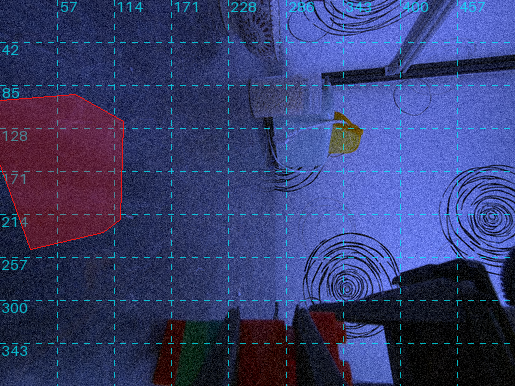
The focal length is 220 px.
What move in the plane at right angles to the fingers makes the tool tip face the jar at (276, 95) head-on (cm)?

right 1.9 and up 6.5

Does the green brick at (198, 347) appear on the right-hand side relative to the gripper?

no

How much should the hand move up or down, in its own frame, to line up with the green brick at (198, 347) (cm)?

down 3.4

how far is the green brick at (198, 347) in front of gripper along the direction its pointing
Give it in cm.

0.8

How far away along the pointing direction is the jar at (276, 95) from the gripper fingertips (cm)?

33.7

